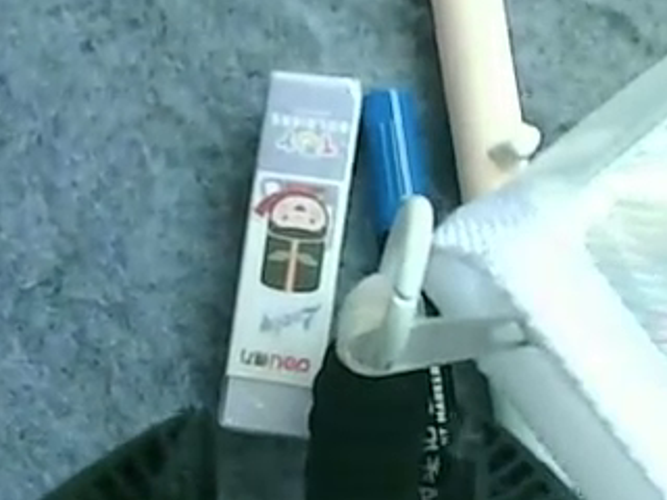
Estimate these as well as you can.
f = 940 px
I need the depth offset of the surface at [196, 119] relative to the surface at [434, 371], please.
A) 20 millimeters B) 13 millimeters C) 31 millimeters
C
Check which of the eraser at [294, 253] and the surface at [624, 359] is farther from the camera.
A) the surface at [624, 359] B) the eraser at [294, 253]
B
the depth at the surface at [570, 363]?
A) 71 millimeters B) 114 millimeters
B
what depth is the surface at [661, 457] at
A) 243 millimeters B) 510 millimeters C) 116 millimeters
C
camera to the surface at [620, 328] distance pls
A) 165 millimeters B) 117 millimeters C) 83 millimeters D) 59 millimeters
B
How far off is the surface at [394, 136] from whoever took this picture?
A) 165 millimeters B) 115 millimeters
A
